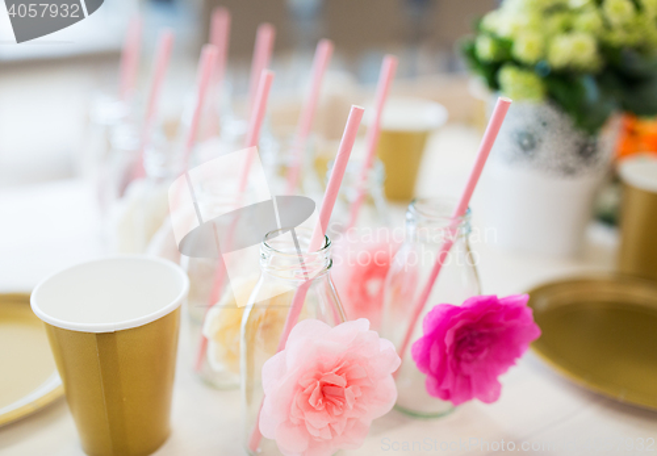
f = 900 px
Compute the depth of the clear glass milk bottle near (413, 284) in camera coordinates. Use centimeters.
That's 55.6 cm.

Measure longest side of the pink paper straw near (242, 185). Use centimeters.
My estimate is 18.7 cm.

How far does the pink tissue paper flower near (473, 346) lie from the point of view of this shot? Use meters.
Its depth is about 0.505 m.

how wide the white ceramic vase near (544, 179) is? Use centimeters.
Approximately 12.2 cm.

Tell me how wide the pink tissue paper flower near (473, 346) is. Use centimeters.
Close to 7.3 cm.

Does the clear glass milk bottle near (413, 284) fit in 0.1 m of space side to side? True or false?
True

